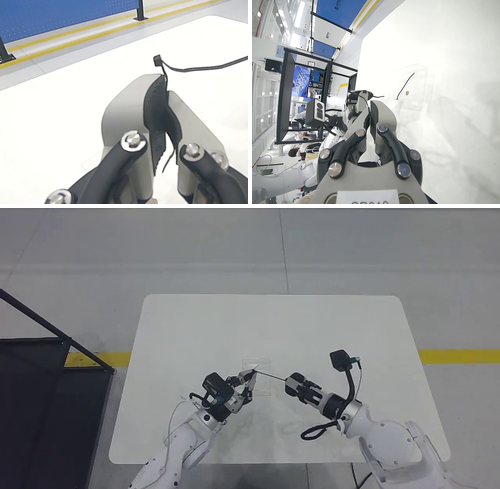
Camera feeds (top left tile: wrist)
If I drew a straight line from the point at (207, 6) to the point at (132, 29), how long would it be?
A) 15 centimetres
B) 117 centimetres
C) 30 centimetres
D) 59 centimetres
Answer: B)
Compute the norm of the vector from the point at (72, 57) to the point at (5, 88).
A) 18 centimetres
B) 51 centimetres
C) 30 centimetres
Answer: B)
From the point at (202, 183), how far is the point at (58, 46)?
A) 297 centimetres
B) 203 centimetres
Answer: B)
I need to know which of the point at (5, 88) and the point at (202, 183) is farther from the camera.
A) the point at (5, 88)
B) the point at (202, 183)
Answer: A)
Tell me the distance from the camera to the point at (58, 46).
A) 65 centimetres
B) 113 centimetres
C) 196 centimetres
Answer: C)
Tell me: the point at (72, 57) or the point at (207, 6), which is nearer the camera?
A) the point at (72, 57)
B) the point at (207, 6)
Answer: A)
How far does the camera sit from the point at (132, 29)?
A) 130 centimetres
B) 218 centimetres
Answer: B)
